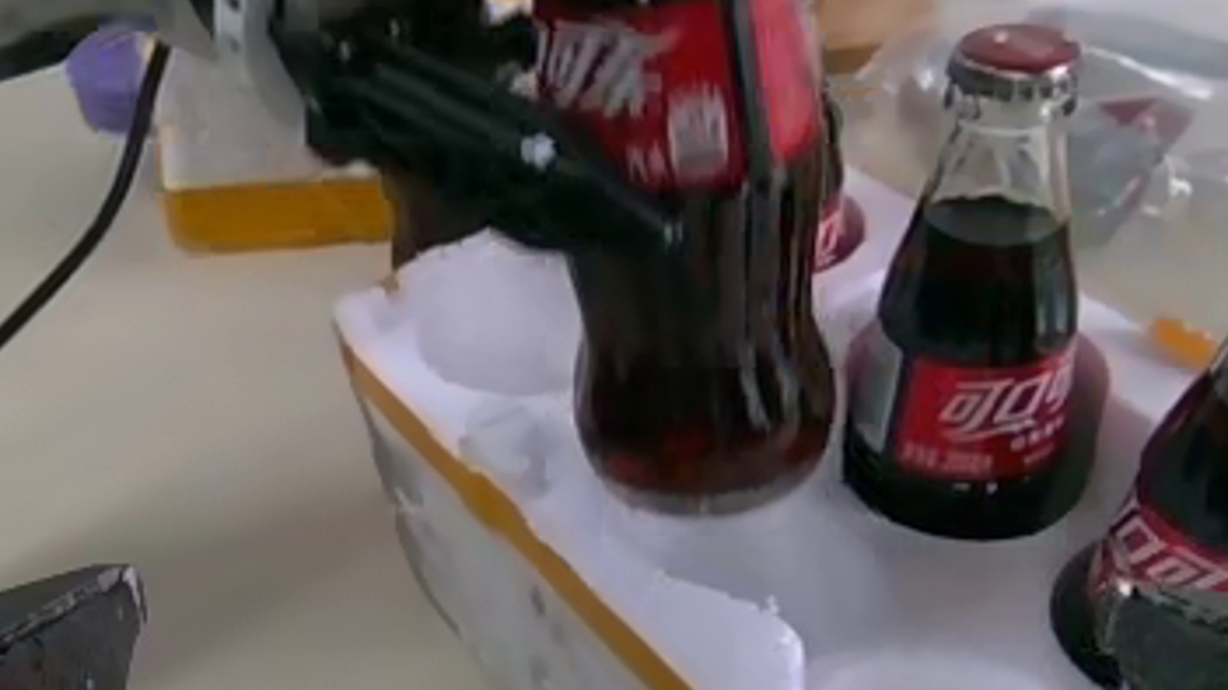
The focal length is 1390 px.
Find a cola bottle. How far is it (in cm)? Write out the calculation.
Location: (974, 380)
Opposite edges: (968, 538), (991, 30)
Size in pixels = √((991 − 968)² + (538 − 30)²) = 509 px
Physical size ≈ 11.8 cm
Depth = focal length × physical size / size in pixels = 1390 × 11.8 / 509 = 32.2 cm
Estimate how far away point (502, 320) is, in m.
0.40
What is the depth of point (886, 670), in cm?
31.5
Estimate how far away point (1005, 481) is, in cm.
33.5
